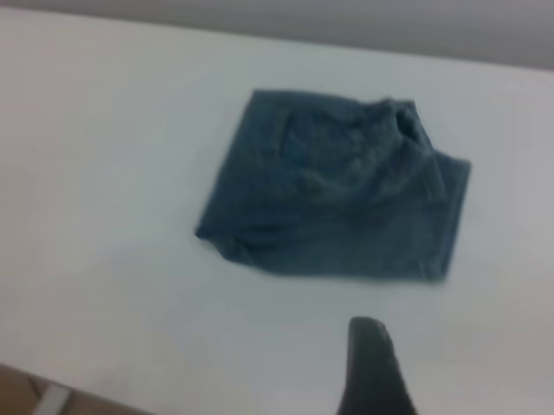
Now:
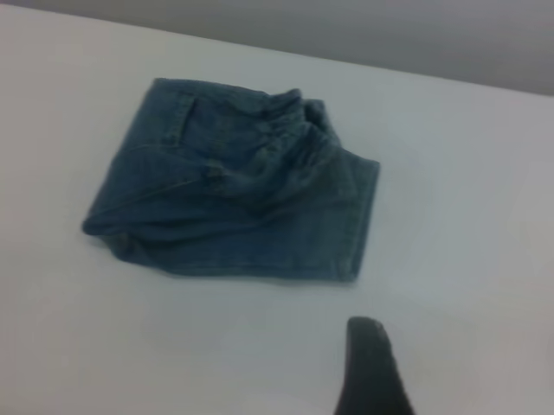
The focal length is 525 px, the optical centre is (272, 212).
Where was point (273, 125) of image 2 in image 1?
[366, 135]
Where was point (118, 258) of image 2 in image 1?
[226, 259]
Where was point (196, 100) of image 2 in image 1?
[293, 113]
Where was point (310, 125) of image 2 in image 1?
[403, 139]
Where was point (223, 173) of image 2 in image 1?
[319, 183]
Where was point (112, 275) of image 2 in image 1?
[223, 274]
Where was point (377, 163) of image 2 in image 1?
[468, 163]
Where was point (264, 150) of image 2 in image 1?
[358, 161]
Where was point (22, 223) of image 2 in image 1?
[146, 227]
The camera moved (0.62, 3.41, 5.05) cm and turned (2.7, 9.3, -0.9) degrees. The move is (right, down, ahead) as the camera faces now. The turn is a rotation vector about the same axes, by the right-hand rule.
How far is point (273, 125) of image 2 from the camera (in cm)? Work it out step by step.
Same point in image 1: (366, 135)
Lens distortion: small
Without the rotation = (366, 135) rotated by (-2.7, -9.3, 0.9) degrees = (280, 162)
Disparity in y = 162 - 125 = 37 px
Pixels from centre = 162 - 212 = -50 px
Depth = (focal length * move down - pixels from centre * move ahead) / disparity = (525 * 3.41 - (-50) * 5.05) / 37 = (1790.25 - (-252.5)) / 37 = 2042.75 / 37 = 55.2 cm
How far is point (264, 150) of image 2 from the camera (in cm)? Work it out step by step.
Same point in image 1: (358, 161)
Lens distortion: small
Without the rotation = (358, 161) rotated by (-2.7, -9.3, 0.9) degrees = (272, 187)
Disparity in y = 187 - 150 = 37 px
Pixels from centre = 187 - 212 = -25 px
Depth = (focal length * move down - pixels from centre * move ahead) / disparity = (525 * 3.41 - (-25) * 5.05) / 37 = (1790.25 - (-126.25)) / 37 = 1916.5 / 37 = 51.8 cm
